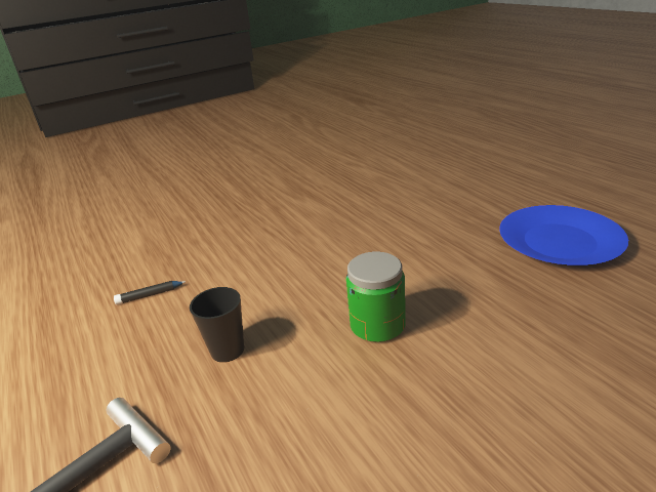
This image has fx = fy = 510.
Input: Along the viewing direction, how far away is the spot at pixel (152, 220)? Answer in millimeters. Answer in a sentence.
Output: I'd say 1148 millimetres.
Input: i need the depth for the cup located at (221, 327)
Answer in millimeters. Tell me briefly.
Output: Looks like 695 millimetres.
Input: Looking at this photo, what's the depth of the hammer located at (111, 448)? Answer in millimeters. Tell me briefly.
Output: Approximately 601 millimetres.
